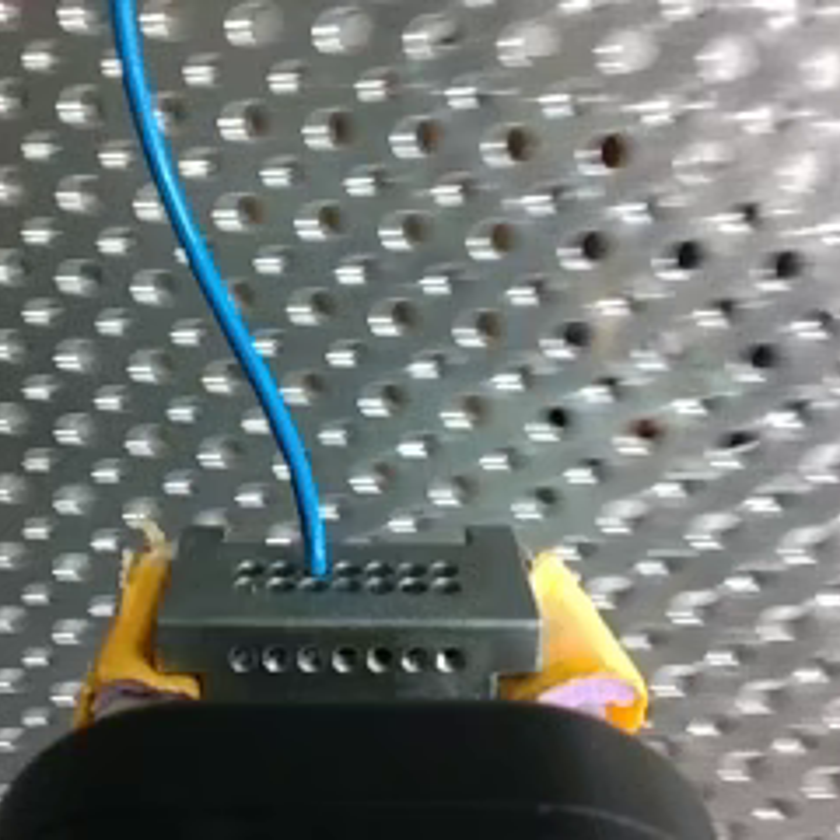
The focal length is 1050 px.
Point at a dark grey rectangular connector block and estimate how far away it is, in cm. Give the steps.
Position in the image: (404, 628)
Opposite edges: (159, 614), (537, 614)
Span in the image = 537 - 159 = 378 px
Physical span ≈ 4.0 cm
Distance = focal length * physical span / span in the image = 1050 * 4.0 / 378 = 11.1 cm
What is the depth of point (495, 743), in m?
0.079
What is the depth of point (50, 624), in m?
0.297
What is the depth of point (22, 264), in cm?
26.7
